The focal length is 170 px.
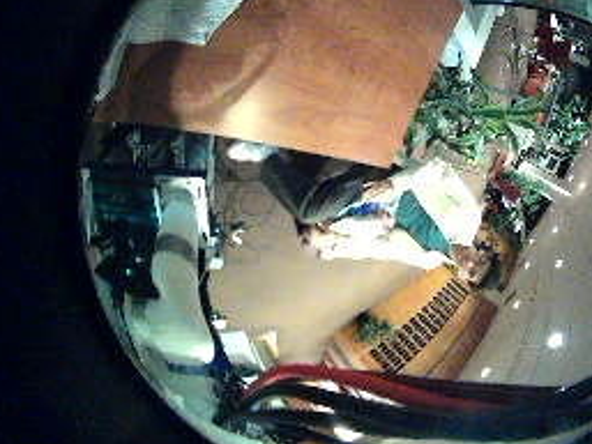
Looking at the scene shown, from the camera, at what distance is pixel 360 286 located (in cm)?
298.4

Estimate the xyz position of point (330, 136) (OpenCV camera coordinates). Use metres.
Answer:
(0.063, -0.182, 0.348)

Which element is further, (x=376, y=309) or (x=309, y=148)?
(x=376, y=309)

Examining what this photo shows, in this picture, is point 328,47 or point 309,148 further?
point 309,148

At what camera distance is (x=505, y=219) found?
9.411 ft

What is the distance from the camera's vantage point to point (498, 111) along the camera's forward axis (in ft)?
0.564

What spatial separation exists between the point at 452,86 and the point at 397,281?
4388mm

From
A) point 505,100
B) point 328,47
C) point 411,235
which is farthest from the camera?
point 505,100

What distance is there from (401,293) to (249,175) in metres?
4.851

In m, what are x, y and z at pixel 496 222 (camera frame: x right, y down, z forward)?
(6.662, 0.497, 3.290)

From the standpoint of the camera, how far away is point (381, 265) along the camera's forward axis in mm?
2818

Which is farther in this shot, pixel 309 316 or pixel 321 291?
pixel 309 316

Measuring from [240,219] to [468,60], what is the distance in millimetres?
1865

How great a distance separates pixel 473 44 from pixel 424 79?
2.780 ft

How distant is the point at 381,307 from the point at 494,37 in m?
6.220

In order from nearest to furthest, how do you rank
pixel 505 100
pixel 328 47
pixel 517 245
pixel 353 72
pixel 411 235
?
pixel 328 47 → pixel 353 72 → pixel 411 235 → pixel 505 100 → pixel 517 245

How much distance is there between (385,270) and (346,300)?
927 millimetres

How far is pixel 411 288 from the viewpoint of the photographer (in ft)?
13.595

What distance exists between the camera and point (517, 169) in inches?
58.08

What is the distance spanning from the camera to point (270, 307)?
2292mm

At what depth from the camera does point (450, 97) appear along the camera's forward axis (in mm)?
392

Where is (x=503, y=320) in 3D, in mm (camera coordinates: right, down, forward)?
(4867, 3410, 2194)

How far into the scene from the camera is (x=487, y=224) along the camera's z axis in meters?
3.722
